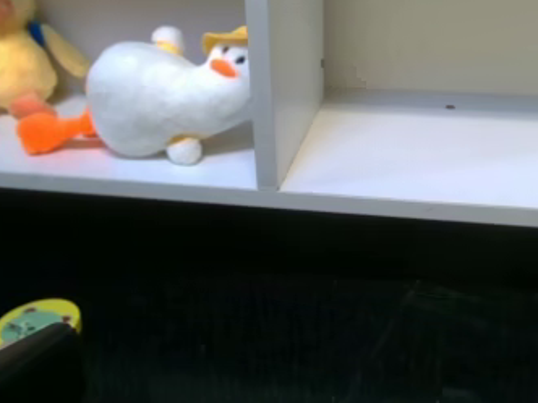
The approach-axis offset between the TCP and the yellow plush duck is 34 centimetres.
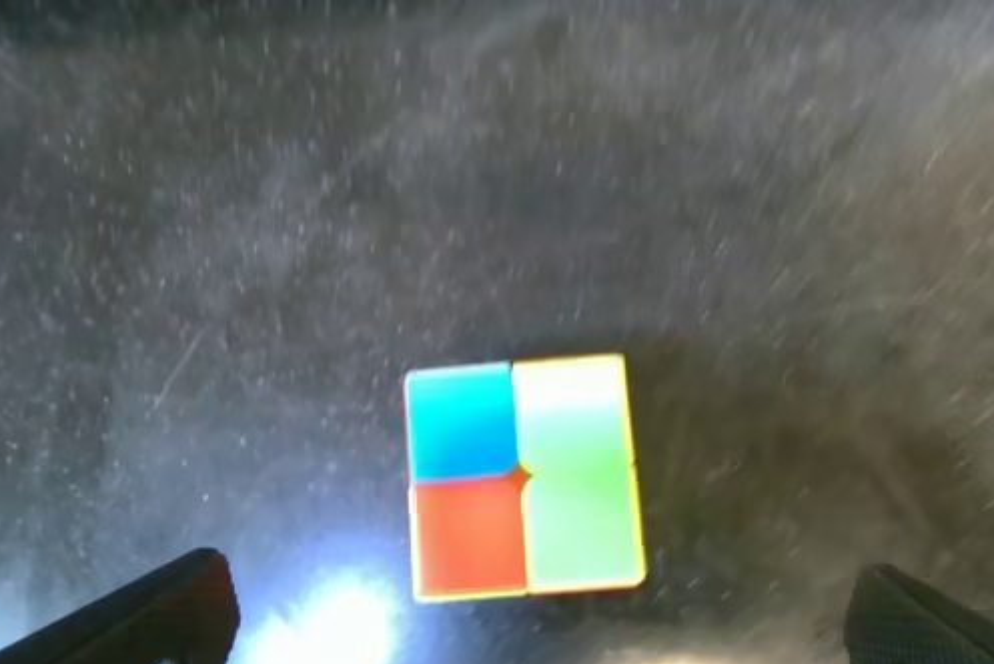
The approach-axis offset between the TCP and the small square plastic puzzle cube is 5 centimetres.
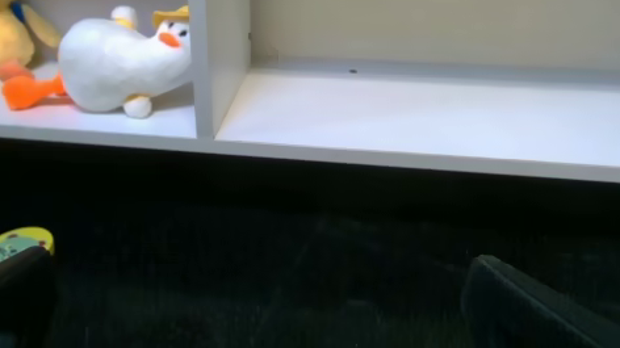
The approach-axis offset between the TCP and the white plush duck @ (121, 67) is 24 centimetres.
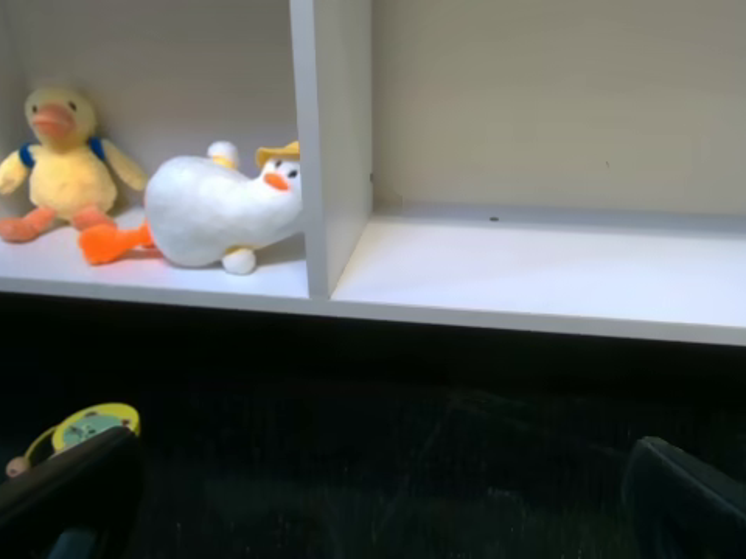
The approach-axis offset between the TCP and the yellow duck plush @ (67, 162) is 34 centimetres.
